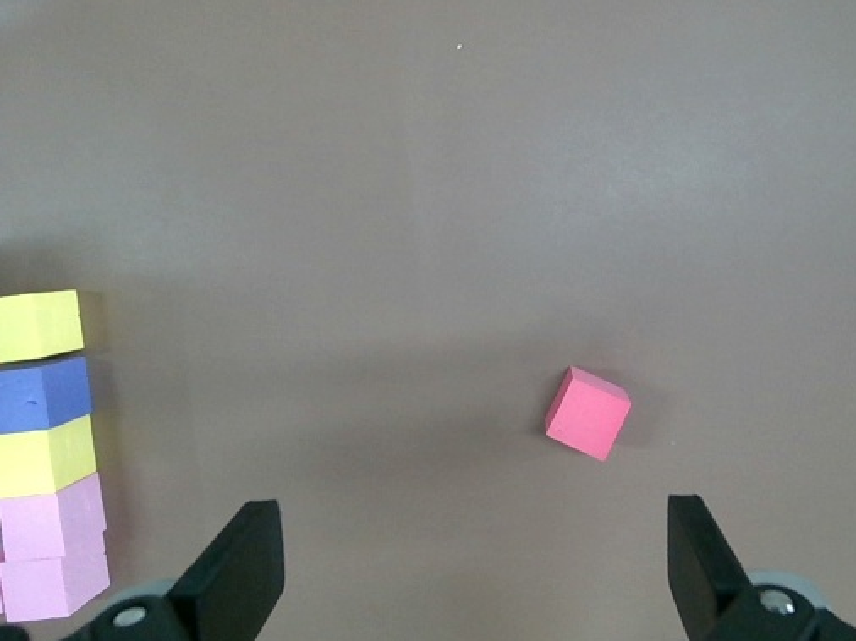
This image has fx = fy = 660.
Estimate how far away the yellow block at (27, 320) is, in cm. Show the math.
Actual size ≈ 6.3 cm
Opposite edges: (24, 294), (32, 359)
Size in the image = √((32 - 24)² + (359 - 294)²) = 65 px
Depth = focal length · actual size / size in the image = 660 · 6.3 / 65 = 64.0 cm
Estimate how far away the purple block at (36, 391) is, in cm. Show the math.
Actual size ≈ 5.8 cm
Opposite edges: (33, 368), (43, 428)
Size in the image = √((43 - 33)² + (428 - 368)²) = 61 px
Depth = focal length · actual size / size in the image = 660 · 5.8 / 61 = 62.8 cm
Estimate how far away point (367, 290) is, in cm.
66.1
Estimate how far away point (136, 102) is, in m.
0.664
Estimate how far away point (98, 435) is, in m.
0.683
